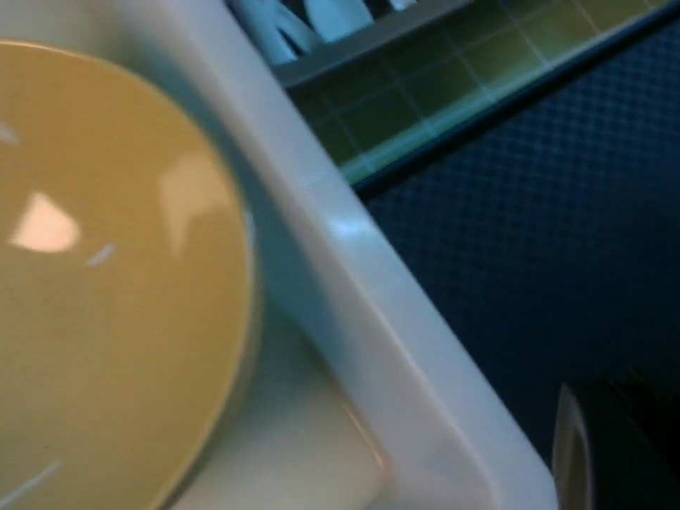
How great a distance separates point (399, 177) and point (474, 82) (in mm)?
93

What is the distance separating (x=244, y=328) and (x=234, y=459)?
0.130 meters

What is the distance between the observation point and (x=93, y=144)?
292mm

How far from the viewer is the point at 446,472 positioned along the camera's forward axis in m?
0.255

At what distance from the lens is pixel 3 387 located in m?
0.294

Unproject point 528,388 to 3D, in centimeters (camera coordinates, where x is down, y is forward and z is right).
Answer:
(7.7, 36.3, 10.9)

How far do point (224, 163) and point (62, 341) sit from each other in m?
0.115

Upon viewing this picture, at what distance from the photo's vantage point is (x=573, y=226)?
1.298 ft

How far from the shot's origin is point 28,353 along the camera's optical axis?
30.0 cm

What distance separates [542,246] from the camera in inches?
15.39

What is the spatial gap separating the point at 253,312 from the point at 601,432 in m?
0.174

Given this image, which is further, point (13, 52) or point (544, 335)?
point (544, 335)

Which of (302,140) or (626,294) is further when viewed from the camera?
(626,294)

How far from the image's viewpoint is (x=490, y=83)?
43.3 centimetres

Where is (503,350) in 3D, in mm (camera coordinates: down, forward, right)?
(56, 370, 96)

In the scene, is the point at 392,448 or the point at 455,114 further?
the point at 455,114

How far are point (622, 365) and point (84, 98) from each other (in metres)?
0.318

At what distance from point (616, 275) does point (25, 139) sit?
1.079 ft

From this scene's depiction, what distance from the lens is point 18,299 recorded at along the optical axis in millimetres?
306

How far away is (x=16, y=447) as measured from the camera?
0.280 meters

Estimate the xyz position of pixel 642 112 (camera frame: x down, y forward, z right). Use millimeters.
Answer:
(-96, 423, 203)
